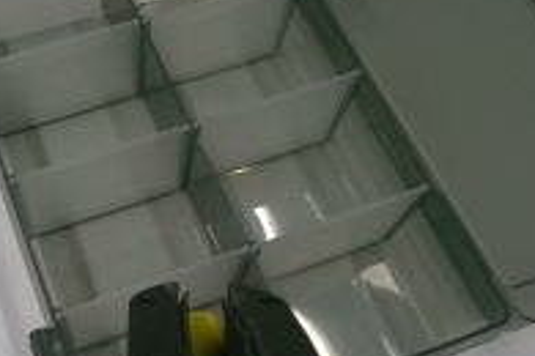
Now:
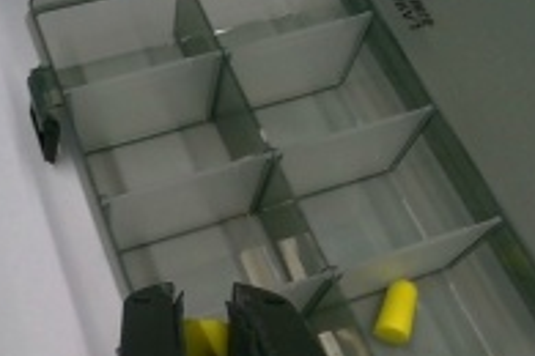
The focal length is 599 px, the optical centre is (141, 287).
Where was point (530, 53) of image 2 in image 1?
[473, 15]
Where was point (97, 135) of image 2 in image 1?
[19, 113]
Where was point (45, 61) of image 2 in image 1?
out of view
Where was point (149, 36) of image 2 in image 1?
[77, 9]
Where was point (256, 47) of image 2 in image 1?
[177, 15]
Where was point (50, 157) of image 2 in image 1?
out of view
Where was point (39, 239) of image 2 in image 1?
out of view
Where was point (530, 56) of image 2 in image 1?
[473, 17]
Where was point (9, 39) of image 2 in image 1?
out of view
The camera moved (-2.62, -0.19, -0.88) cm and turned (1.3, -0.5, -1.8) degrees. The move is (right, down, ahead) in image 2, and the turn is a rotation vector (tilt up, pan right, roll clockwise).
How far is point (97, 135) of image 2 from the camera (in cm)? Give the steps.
Match in image 1: (19, 113)
Lens distortion: small
Without the rotation = (19, 113) rotated by (-1.3, 0.5, 1.8) degrees = (30, 124)
Shift in x = 30 - 97 = -67 px
Pixels from centre = 30 - 141 = -111 px
Depth = (focal length × move right - pixels from centre × move ahead) / shift = (599 × (-2.62) - (-111) × (-0.88)) / (-67) = (-1569.38 - 97.68) / (-67) = -1667.06 / (-67) = 24.9 cm
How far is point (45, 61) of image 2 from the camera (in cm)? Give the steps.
Match in image 1: out of view, so can't triangulate
Depth ≈ 22.5 cm
